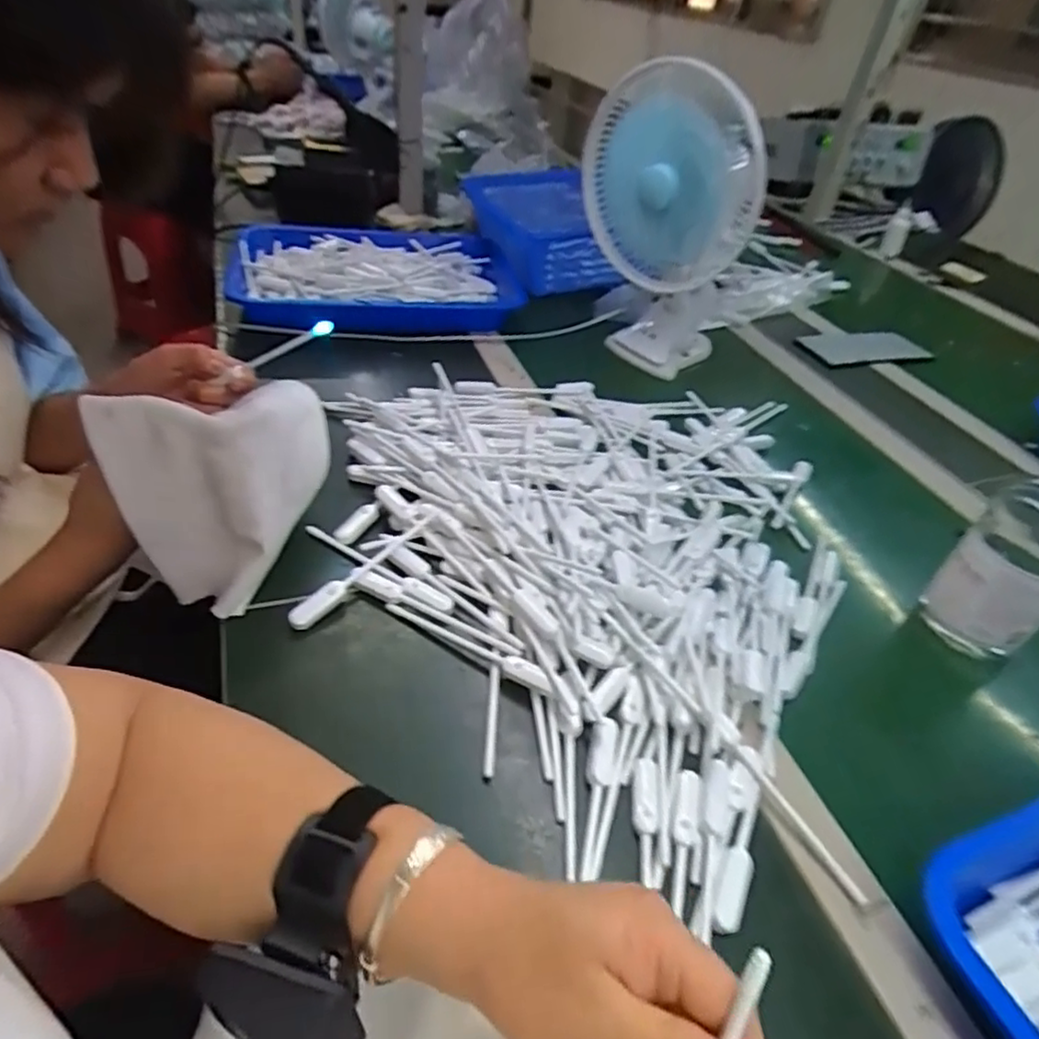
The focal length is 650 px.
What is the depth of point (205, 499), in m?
0.405
